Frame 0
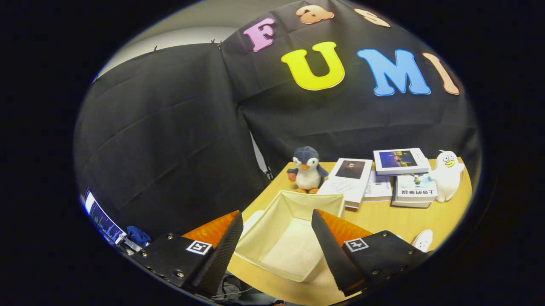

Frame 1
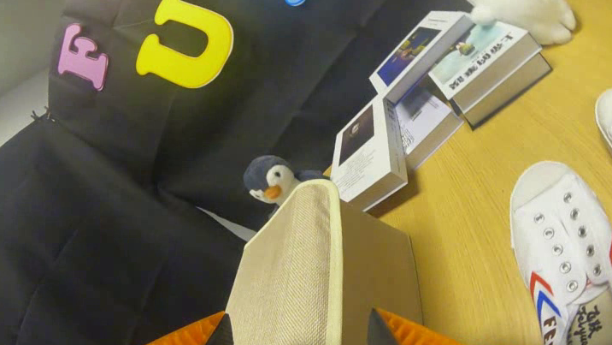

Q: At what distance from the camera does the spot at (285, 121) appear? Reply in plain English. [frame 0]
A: From where the picture was taken, the spot at (285, 121) is about 88.7 centimetres away.
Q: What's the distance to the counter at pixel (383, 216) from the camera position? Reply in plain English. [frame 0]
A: Seen from the camera, the counter at pixel (383, 216) lies at a depth of 31.8 centimetres.
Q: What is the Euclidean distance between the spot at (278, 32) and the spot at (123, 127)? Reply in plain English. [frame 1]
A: distance from the spot at (278, 32) to the spot at (123, 127) is roughly 71.8 centimetres
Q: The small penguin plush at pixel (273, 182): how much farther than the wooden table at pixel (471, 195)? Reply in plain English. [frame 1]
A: Subtracting the depth of the wooden table at pixel (471, 195) from that of the small penguin plush at pixel (273, 182) gives 23.4 centimetres.
